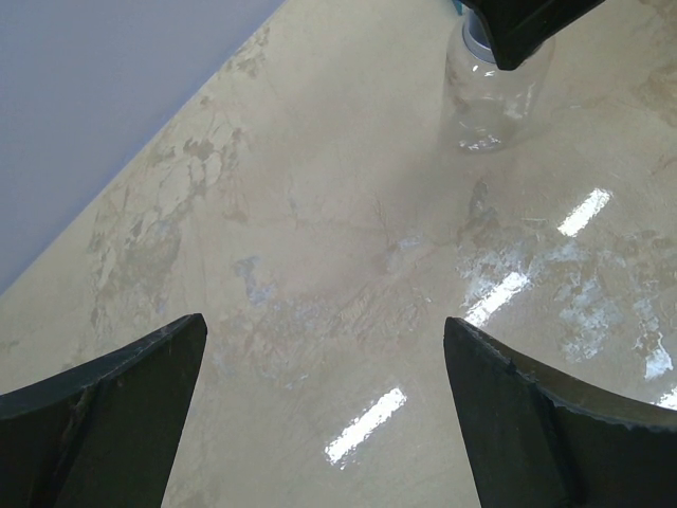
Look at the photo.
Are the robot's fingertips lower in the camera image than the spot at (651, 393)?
No.
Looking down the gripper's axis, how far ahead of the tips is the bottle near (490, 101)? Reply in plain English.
21.2 cm or so.
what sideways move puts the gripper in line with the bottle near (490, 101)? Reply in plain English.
11.9 cm to the right.
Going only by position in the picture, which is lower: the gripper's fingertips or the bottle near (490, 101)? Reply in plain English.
In the picture, the gripper's fingertips appear lower than the bottle near (490, 101).
